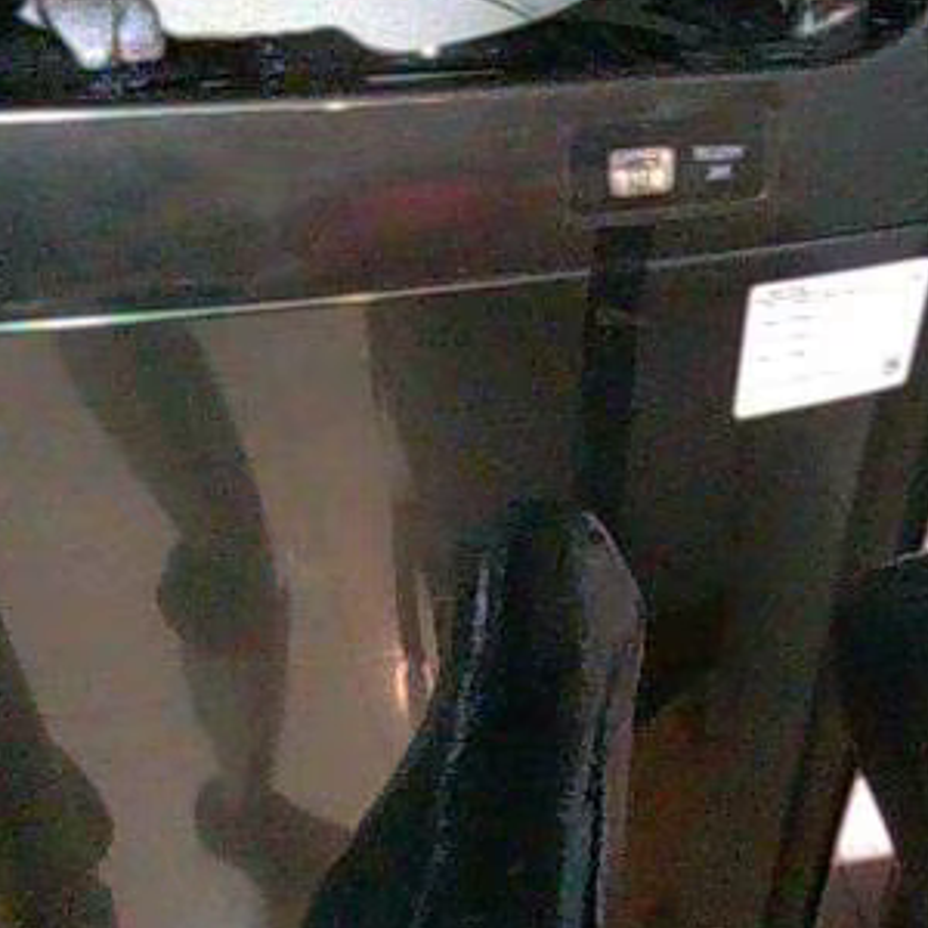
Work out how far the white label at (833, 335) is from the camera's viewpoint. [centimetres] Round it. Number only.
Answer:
37
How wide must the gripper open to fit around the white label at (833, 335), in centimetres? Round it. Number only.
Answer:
6
